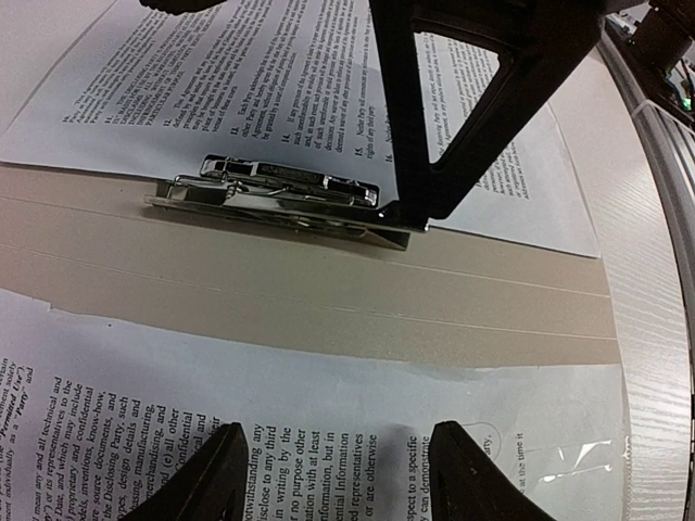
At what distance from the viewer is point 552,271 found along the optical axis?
0.483 feet

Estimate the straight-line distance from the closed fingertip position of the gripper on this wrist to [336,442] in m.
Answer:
0.014

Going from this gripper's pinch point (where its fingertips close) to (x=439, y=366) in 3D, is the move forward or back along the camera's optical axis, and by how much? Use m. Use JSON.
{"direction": "forward", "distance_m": 0.028}

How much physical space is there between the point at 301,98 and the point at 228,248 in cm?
8.8

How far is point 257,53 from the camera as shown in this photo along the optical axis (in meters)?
0.184

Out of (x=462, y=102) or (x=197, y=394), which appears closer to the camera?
(x=197, y=394)

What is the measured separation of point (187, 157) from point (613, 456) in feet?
0.737

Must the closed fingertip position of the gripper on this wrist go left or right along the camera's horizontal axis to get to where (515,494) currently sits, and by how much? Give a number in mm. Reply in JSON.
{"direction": "right", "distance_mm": 35}

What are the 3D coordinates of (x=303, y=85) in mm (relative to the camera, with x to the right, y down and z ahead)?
(-18, -87, 175)

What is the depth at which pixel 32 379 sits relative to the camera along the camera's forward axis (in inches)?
3.71

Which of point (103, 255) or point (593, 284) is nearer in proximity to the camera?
point (103, 255)

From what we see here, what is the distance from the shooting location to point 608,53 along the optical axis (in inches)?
12.26

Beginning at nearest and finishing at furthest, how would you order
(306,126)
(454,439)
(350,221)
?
(454,439) → (350,221) → (306,126)

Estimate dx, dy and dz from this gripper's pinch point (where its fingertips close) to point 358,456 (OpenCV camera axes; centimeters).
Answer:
(0.7, 1.0, 1.1)

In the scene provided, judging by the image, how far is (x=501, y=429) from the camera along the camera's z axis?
0.113 m

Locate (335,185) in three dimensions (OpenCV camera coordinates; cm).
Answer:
(-0.1, -2.7, 14.0)

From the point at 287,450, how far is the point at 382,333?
51 millimetres

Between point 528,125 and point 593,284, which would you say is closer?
point 593,284

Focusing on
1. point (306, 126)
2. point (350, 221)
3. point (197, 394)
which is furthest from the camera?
point (306, 126)

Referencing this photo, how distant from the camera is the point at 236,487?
79mm

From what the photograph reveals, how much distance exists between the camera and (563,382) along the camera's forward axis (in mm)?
124

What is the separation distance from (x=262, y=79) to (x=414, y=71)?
0.359ft

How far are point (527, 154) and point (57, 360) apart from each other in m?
0.237

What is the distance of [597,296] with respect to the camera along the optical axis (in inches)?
5.74

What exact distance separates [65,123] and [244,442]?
0.174m

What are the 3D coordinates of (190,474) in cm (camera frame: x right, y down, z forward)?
(-3.2, 4.7, 6.5)

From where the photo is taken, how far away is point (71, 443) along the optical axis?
0.089 metres
